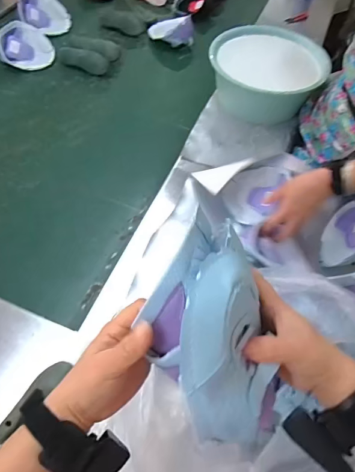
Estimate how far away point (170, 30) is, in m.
1.113
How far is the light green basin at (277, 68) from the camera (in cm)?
97.5
